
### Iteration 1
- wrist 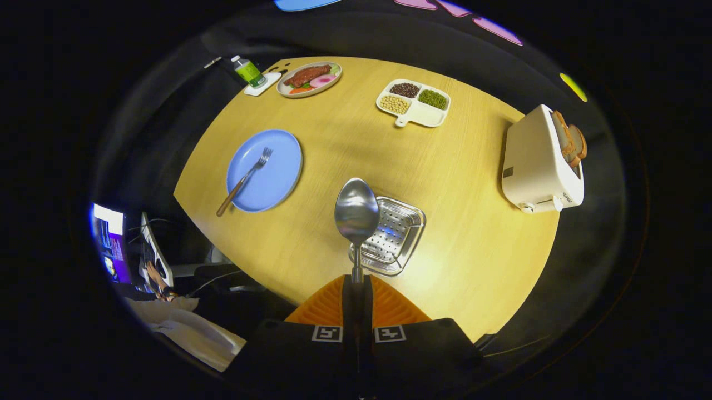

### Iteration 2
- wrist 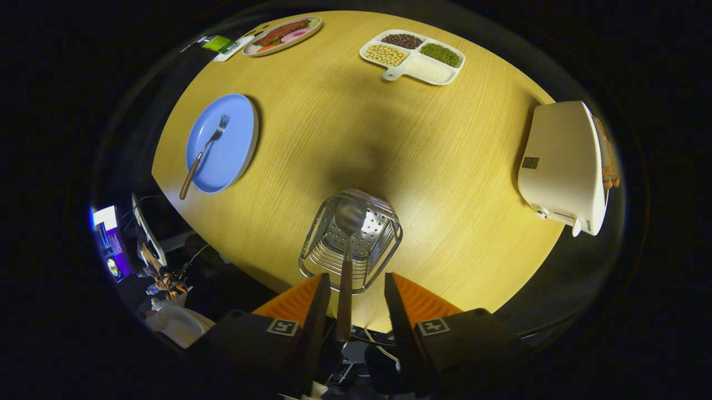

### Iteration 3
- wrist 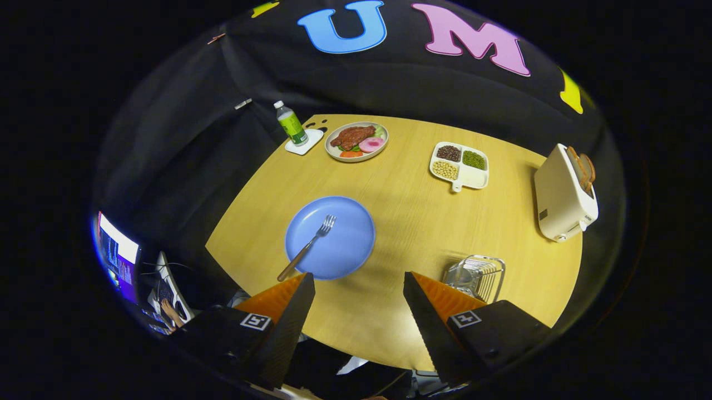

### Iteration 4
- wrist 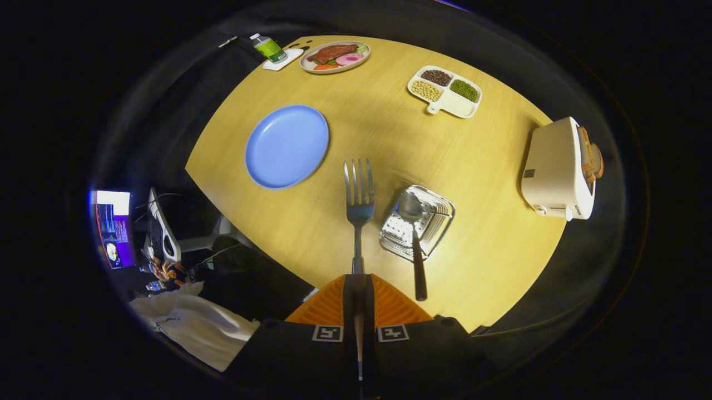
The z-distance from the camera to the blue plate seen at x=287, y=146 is fourteen inches.
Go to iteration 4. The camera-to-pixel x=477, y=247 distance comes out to twelve inches.
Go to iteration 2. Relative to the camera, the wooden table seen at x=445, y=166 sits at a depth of nine inches.
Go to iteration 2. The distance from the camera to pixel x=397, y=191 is nine inches.
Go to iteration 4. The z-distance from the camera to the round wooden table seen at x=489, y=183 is eleven inches.
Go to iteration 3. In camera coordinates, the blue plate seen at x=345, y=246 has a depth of fourteen inches.
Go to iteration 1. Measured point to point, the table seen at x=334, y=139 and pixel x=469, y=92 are seventeen inches apart.
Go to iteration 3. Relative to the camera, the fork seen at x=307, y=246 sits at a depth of fourteen inches.
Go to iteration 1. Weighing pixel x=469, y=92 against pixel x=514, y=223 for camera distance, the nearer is pixel x=514, y=223.
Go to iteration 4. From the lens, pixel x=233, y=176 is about fifteen inches away.
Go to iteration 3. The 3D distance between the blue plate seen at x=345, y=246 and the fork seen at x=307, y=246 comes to three inches.
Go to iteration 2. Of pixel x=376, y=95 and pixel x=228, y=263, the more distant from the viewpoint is pixel x=228, y=263.
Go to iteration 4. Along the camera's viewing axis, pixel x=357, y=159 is thirteen inches out.
